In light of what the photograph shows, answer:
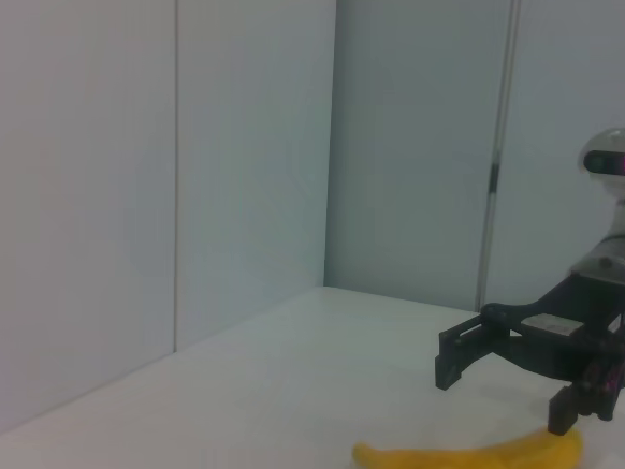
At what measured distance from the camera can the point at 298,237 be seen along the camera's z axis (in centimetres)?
94.3

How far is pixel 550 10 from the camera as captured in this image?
2.787 ft

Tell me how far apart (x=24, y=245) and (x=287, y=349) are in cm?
33.2

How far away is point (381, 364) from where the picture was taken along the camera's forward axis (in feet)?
2.382

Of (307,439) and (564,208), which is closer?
(307,439)

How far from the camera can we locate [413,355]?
75.6 centimetres

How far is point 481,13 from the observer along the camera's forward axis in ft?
2.912

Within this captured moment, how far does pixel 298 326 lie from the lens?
0.844 m

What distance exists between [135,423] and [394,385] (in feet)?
0.842

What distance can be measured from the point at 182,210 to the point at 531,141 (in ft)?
1.574

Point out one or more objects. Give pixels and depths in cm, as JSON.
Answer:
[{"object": "banana", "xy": [476, 465], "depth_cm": 46.3}]

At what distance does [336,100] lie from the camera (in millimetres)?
1003

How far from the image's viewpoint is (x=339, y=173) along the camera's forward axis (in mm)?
1015

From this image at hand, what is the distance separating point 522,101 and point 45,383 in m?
0.671

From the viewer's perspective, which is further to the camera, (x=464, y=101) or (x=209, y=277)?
(x=464, y=101)

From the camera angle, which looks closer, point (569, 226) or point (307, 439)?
point (307, 439)

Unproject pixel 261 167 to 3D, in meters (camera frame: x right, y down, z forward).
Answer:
(-0.064, -0.084, 0.824)

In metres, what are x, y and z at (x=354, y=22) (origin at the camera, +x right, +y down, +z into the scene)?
(0.063, -0.315, 0.970)
